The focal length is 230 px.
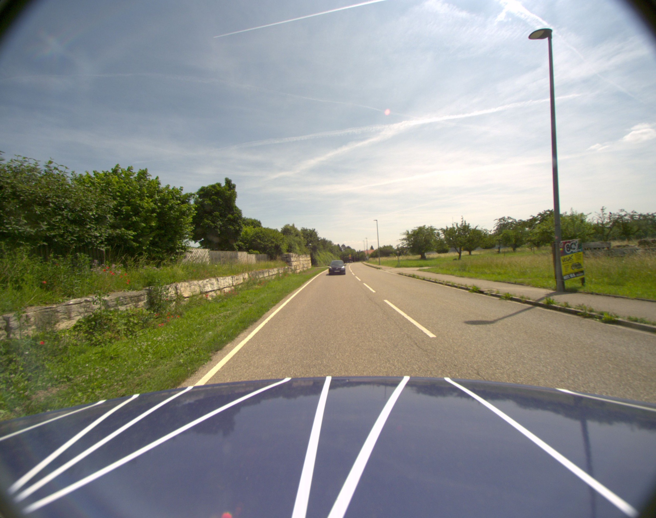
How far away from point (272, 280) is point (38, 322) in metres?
13.9

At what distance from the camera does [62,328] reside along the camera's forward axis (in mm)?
4257

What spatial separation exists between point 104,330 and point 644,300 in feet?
40.7

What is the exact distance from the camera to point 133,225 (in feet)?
25.3

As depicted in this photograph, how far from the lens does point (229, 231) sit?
20.8m

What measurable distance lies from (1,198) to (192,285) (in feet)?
15.2

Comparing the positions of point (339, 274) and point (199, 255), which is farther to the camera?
point (339, 274)

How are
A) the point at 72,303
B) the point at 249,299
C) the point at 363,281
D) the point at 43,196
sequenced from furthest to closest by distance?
the point at 363,281, the point at 249,299, the point at 43,196, the point at 72,303

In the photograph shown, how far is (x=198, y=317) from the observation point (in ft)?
23.1

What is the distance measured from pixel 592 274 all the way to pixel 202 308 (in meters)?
14.4

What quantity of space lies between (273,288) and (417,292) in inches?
315

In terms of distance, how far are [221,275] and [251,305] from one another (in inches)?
160

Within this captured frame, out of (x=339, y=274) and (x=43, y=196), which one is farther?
(x=339, y=274)

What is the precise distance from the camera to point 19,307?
4.08 metres

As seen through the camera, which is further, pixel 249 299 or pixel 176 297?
pixel 249 299

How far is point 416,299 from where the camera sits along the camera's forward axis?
860 cm

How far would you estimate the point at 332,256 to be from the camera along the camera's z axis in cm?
7814

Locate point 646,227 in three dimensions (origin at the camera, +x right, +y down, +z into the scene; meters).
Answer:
(46.72, -5.06, 33.94)

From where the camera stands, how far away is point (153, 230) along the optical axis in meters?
8.80

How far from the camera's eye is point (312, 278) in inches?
832

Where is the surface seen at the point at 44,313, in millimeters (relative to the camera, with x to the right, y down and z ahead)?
(-5366, 970, 4336)

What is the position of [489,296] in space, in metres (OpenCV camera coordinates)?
(5.67, 1.24, 8.18)

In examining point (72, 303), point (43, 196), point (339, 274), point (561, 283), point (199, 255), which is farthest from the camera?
point (339, 274)
